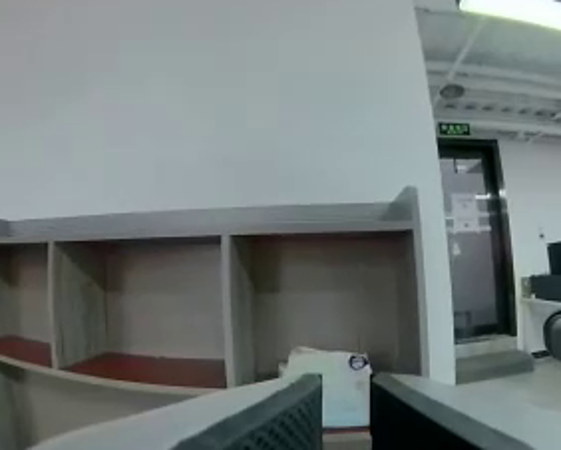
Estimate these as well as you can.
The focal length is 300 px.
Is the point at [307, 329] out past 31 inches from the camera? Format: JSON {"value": false}
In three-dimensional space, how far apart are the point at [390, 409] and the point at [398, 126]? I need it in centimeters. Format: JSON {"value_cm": 52.5}
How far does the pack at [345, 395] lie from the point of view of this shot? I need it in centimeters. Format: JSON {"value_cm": 35.8}
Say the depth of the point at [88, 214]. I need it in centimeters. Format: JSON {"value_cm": 58.3}
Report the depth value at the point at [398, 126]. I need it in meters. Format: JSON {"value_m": 0.513}
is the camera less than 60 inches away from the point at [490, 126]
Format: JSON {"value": false}
